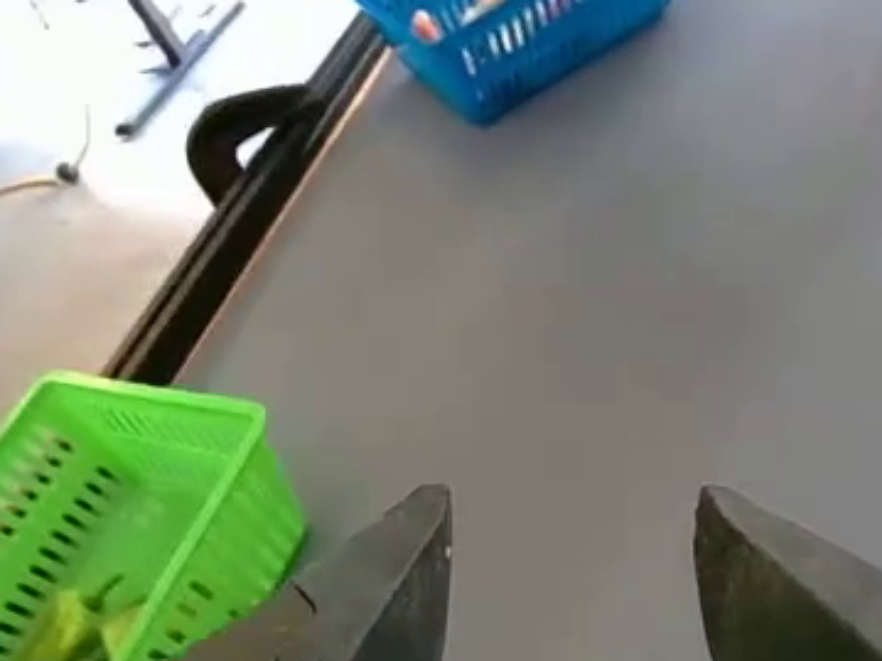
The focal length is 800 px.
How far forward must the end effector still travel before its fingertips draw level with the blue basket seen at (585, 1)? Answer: Estimated 13.0 in.
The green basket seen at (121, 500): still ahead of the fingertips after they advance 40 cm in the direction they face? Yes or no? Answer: No
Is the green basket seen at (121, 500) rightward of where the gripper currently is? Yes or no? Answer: No
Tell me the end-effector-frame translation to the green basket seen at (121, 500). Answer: The gripper should go 6.5 in left, 3.8 in down and 7.2 in forward.
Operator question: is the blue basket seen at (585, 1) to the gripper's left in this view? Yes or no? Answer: No
